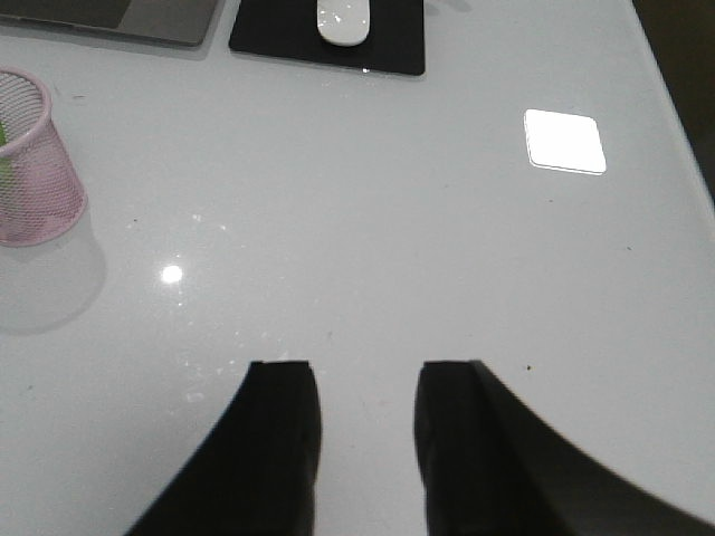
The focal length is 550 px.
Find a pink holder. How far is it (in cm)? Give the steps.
Position in the image: (43, 198)
Opposite edges: (43, 85), (43, 241)
Span in the image = 241 - 85 = 156 px
Actual span ~ 11.6 cm
Depth = focal length * actual span / span in the image = 550 * 11.6 / 156 = 40.9 cm
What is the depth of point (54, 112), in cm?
49.9
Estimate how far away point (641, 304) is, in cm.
45.4
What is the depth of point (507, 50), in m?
0.631
